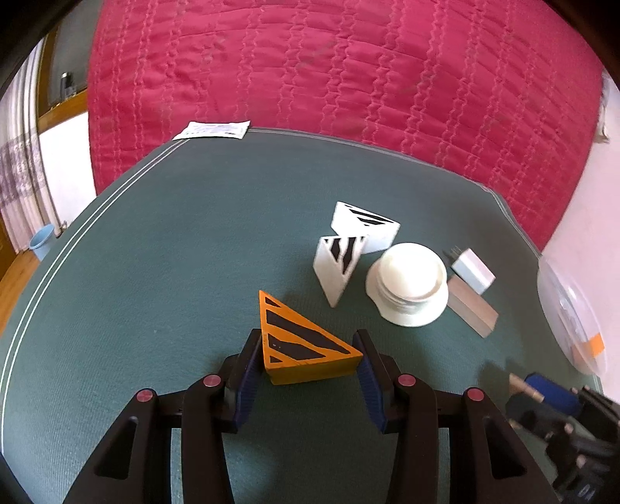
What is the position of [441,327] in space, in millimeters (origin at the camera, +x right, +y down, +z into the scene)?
(104, 44, 169)

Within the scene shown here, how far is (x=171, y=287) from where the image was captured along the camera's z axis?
155mm

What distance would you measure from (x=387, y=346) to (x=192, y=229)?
192mm

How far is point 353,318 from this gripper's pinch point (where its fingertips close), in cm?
4.3

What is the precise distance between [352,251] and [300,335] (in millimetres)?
80

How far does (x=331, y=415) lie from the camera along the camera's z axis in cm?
11.6

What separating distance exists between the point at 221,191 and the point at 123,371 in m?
0.213

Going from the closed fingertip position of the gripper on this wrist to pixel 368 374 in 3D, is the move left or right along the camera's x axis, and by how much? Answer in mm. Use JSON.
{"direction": "right", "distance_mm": 23}

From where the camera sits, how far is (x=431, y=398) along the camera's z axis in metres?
0.066

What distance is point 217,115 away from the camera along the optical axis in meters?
0.440

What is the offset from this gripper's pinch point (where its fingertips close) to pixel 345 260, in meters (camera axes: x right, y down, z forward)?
(0.023, -0.042, 0.025)

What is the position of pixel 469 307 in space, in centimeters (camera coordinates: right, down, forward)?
(13.4, 3.0, 16.9)

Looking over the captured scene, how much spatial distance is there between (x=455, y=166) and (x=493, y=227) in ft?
0.880

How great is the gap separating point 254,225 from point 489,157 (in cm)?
65.0

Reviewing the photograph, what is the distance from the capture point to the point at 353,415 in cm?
11.7

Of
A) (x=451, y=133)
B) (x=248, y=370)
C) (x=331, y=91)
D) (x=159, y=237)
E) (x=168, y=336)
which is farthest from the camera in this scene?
(x=451, y=133)

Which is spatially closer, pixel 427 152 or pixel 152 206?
pixel 152 206

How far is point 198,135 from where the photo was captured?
0.378 meters

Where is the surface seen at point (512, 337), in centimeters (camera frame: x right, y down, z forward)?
(19.9, 6.6, 16.9)

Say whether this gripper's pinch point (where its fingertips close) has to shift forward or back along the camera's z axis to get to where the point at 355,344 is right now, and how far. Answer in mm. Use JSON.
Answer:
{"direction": "back", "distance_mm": 19}

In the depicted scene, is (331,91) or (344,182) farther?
(331,91)

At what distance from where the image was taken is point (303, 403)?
0.388 ft

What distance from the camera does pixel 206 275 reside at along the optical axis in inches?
6.60

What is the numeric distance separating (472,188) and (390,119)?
9.83 inches

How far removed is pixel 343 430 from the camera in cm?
11.0

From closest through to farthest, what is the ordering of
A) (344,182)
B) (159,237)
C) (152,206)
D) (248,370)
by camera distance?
(248,370) → (159,237) → (152,206) → (344,182)

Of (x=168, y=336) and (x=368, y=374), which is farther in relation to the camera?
(x=168, y=336)
